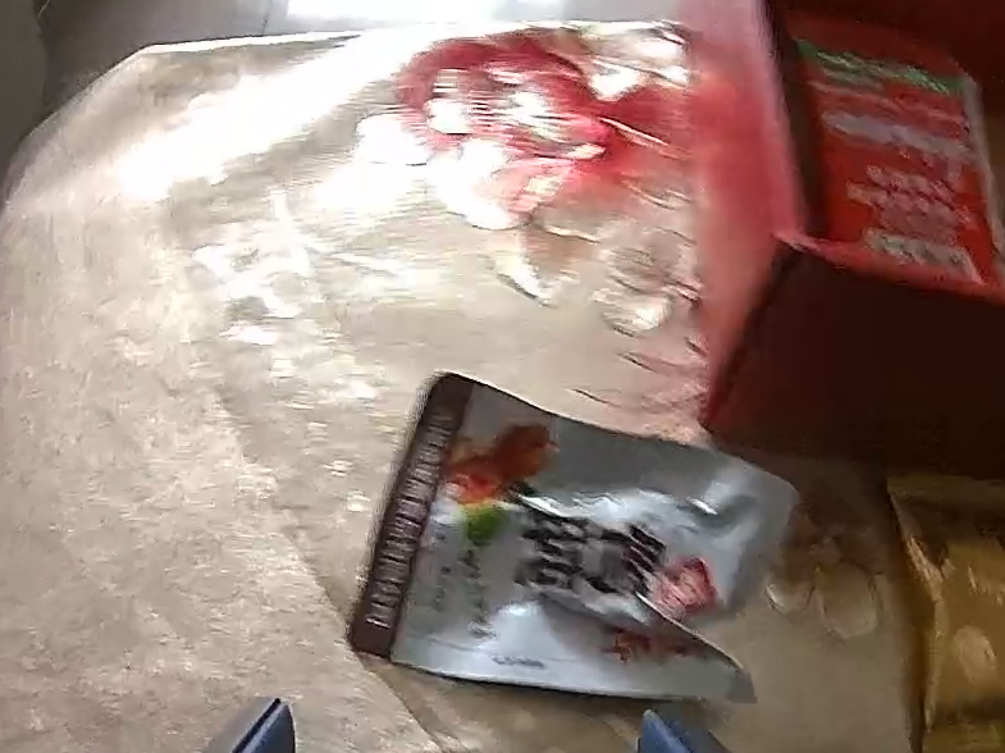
<question>will need to grip the silver snack pouch located at column 538, row 550, how wide is it
Roughly is fine.</question>
<answer>0.08 m wide.</answer>
<question>What's the z-distance of the silver snack pouch located at column 538, row 550 from the camera? Roughly is fine.</question>
<answer>0.20 m, roughly.</answer>
<question>Give the 3D distance separating the red box located at column 844, row 354 and the silver snack pouch located at column 538, row 550. Roughly is fine.</question>
<answer>That's roughly 0.08 m.</answer>
